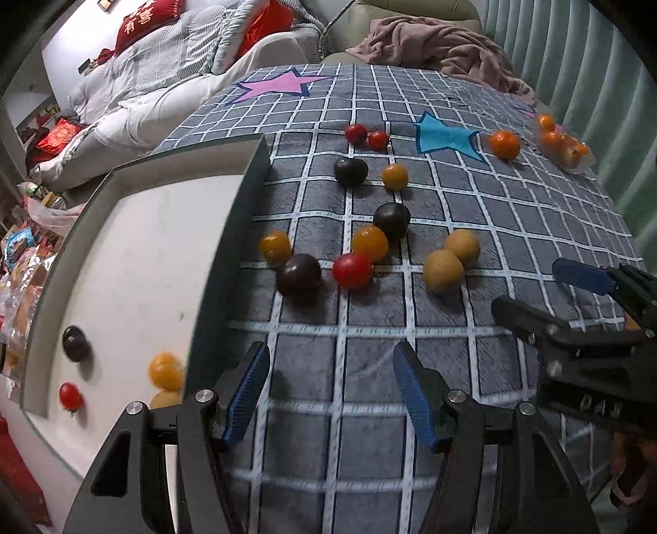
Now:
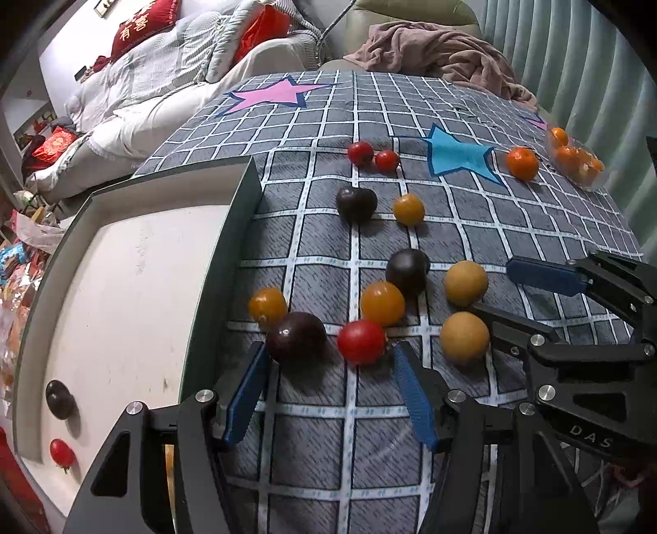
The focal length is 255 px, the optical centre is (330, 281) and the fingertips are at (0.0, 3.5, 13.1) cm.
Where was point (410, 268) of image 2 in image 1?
[393, 216]
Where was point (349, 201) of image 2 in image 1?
[344, 169]
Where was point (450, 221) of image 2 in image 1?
[432, 188]
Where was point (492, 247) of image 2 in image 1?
[470, 209]
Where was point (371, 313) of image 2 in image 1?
[360, 249]
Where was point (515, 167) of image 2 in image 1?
[497, 148]
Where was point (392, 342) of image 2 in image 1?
[378, 276]
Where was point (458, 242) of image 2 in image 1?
[438, 204]
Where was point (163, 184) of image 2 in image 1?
[181, 158]
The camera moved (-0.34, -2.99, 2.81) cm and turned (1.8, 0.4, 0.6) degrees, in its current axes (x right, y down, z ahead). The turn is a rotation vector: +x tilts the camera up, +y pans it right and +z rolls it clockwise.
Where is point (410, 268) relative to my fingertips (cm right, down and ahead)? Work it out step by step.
Same point in image 1: (393, 216)
Lens distortion: too large to triangulate
Depth by eye ≈ 12.6 cm
Right of the camera ≈ 4.1 cm
Down from the camera ≈ -0.7 cm
Offset = (right, down, depth) - fingertips = (4.1, -0.7, 12.6) - (0.0, 3.5, 13.1) = (4.1, -4.2, -0.5) cm
Between the fingers? no
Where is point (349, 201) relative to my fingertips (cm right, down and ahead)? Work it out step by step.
Same point in image 1: (344, 169)
Lens distortion: too large to triangulate
Depth by eye ≈ 15.7 cm
Right of the camera ≈ 1.2 cm
Down from the camera ≈ -5.1 cm
Offset = (right, down, depth) - fingertips = (1.2, -5.1, 15.7) - (0.0, 3.5, 13.1) = (1.2, -8.6, 2.6) cm
Between the fingers? no
